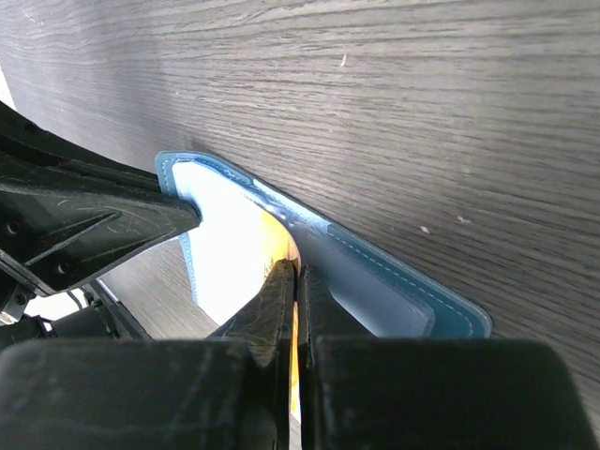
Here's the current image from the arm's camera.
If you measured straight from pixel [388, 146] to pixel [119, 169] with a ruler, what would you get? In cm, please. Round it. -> Around 14 centimetres, point to point.
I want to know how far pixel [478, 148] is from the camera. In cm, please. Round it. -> It's 9 centimetres away.
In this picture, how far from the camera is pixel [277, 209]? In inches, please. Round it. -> Pixel [277, 209] sits about 6 inches away.
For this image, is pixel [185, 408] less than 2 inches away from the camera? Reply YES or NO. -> YES
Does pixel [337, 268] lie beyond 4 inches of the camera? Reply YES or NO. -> YES
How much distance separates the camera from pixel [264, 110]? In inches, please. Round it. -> About 6 inches from the camera.
